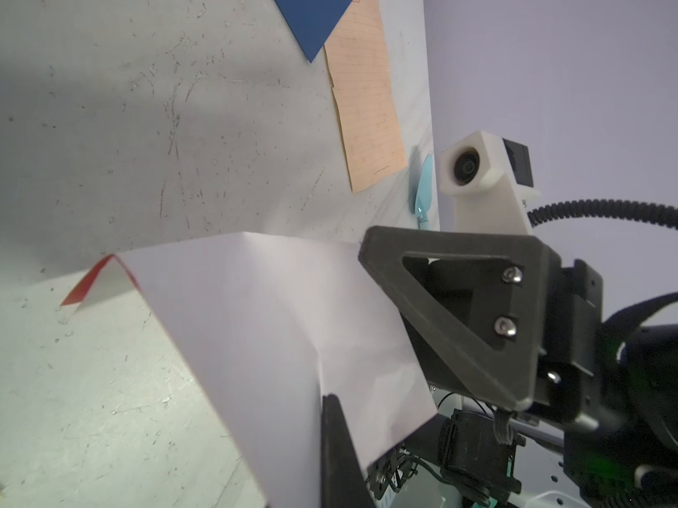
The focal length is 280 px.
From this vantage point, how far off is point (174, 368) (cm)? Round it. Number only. 18
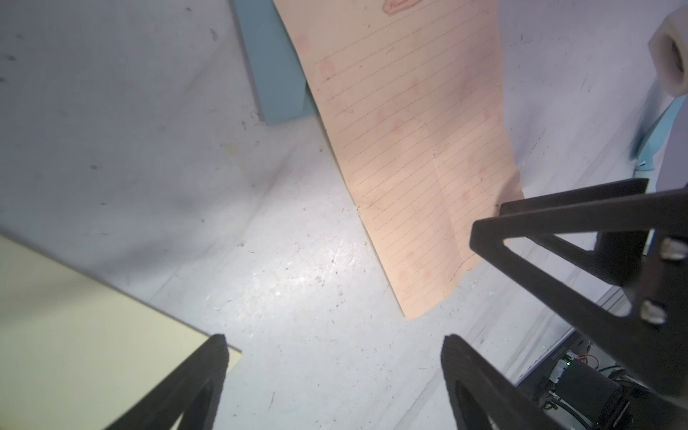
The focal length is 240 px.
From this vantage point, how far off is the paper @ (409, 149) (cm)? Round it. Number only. 16
